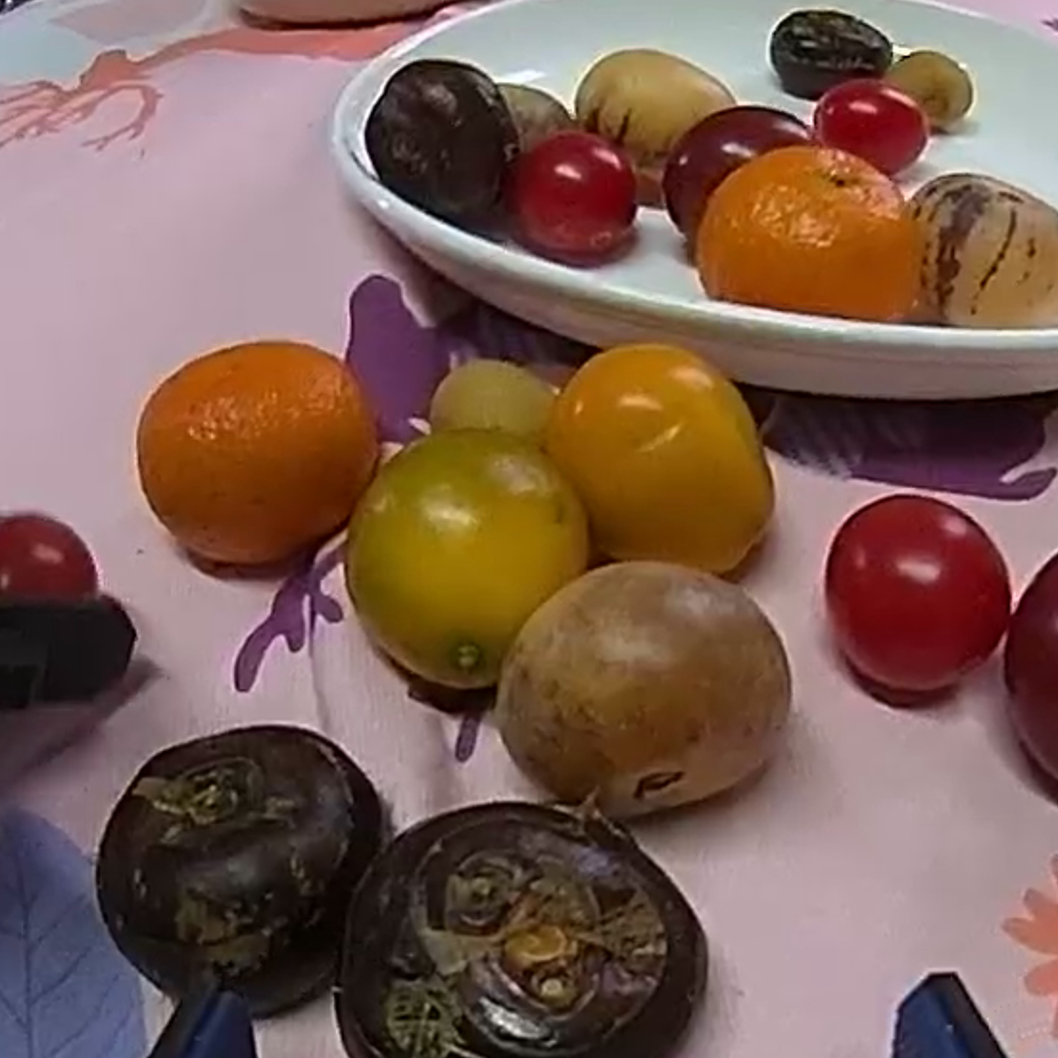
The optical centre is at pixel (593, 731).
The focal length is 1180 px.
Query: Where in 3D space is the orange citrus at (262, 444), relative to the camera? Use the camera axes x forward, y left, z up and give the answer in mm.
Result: (198, 56, 44)
